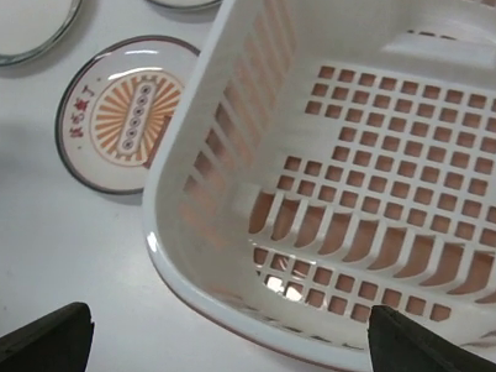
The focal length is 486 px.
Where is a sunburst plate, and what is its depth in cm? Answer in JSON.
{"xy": [121, 110], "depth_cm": 56.5}
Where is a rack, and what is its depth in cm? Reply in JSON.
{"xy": [421, 157], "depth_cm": 46.0}
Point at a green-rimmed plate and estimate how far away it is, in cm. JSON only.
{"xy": [17, 5], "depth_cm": 65.0}
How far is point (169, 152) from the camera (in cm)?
34.8
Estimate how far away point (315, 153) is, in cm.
48.9
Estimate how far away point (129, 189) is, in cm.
52.7
